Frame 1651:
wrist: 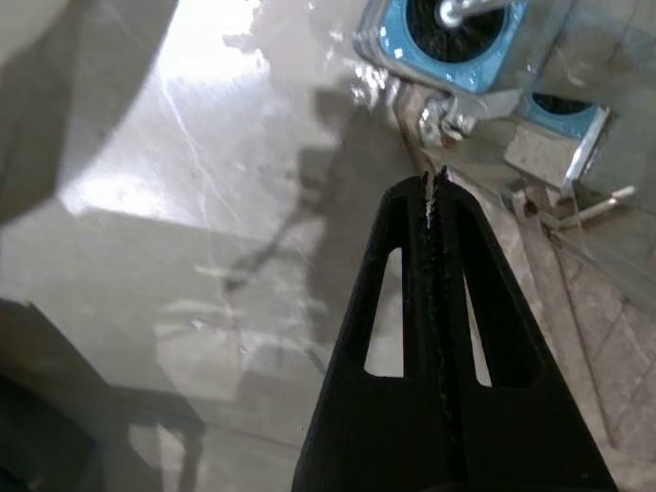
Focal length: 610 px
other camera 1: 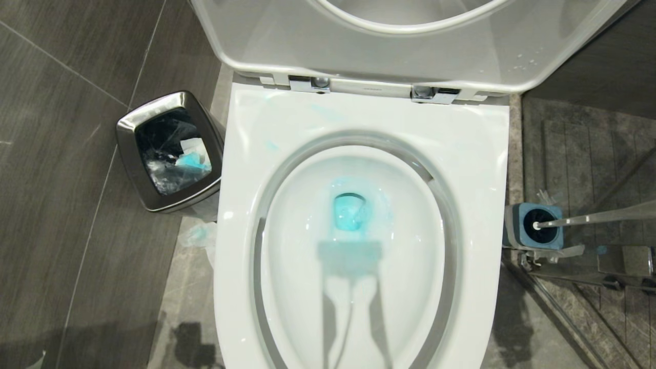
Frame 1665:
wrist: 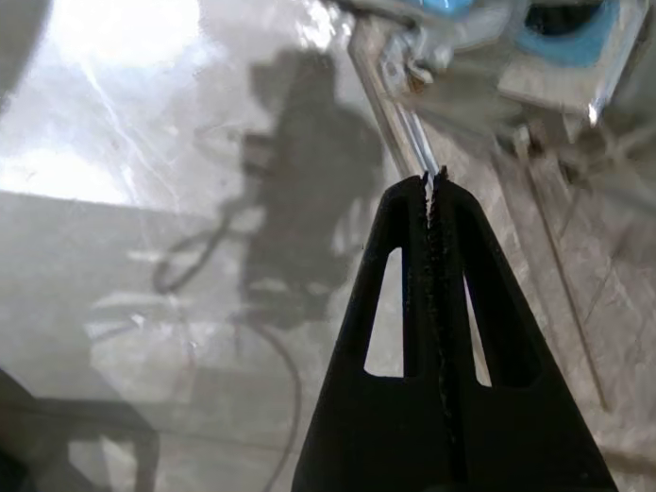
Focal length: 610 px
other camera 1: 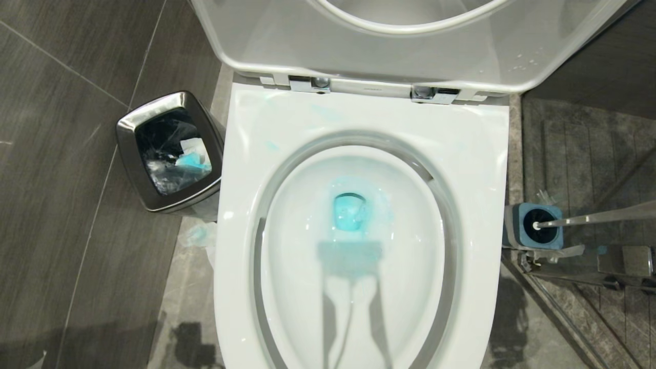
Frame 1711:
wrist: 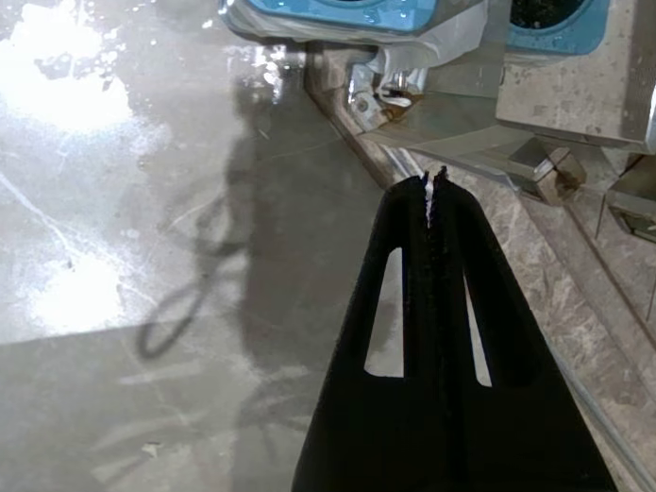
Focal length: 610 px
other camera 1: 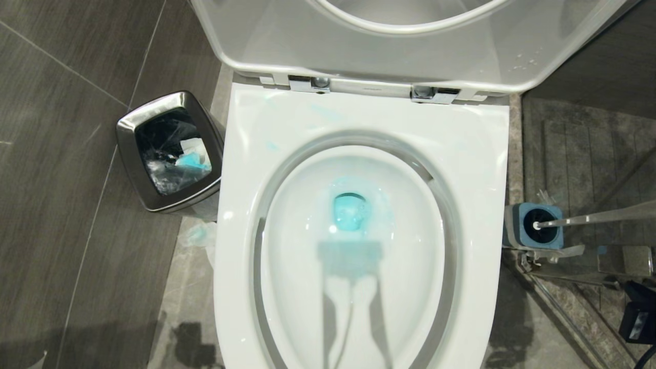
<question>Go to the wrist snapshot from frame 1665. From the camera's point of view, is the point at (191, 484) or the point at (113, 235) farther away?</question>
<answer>point at (191, 484)</answer>
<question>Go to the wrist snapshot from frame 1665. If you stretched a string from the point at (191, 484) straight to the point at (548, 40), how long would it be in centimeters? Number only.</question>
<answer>57.6</answer>
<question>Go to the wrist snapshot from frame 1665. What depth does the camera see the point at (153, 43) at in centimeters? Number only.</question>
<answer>51.4</answer>
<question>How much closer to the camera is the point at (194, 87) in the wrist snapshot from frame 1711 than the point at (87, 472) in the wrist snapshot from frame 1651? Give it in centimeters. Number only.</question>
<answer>21.2</answer>
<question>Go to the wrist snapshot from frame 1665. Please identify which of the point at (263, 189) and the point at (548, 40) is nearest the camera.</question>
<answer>point at (548, 40)</answer>
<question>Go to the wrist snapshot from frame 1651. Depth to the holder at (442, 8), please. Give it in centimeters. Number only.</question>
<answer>46.0</answer>
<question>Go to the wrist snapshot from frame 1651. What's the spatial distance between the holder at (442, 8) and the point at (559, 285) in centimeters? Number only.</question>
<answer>39.6</answer>
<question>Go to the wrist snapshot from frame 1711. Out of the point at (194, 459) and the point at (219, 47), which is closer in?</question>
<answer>point at (219, 47)</answer>
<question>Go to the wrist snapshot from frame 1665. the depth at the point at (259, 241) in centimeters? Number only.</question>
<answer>59.7</answer>
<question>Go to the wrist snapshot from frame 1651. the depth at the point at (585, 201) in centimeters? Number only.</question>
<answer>35.5</answer>
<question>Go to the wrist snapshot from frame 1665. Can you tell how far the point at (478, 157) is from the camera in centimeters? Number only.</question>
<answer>56.9</answer>
